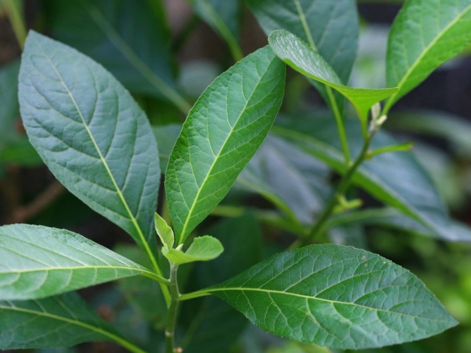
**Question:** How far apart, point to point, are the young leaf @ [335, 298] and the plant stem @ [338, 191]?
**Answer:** 114 mm

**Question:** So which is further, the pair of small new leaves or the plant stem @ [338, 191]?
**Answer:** The plant stem

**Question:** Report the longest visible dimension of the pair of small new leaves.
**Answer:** 24 mm

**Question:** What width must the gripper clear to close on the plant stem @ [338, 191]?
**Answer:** 5 mm

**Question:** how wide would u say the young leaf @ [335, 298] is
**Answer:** 39 mm

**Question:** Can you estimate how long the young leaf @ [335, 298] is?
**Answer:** 104 mm

